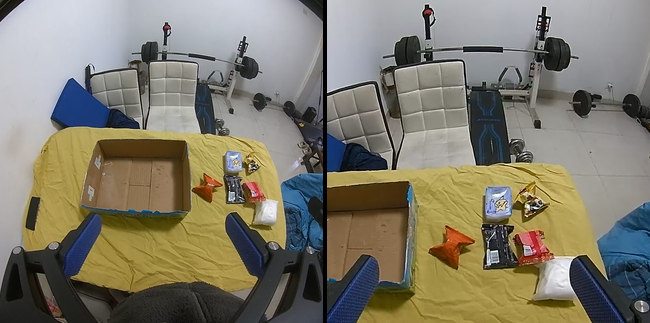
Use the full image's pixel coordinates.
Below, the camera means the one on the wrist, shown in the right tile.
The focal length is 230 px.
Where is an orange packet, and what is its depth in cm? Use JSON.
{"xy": [452, 246], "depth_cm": 52.1}
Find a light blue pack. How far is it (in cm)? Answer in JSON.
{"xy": [498, 204], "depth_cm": 60.3}
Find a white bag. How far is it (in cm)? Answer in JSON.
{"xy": [554, 279], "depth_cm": 45.2}
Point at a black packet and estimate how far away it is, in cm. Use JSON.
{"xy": [498, 246], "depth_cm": 54.6}
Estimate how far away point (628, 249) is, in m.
0.743
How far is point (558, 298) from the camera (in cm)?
44.4
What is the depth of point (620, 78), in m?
2.052
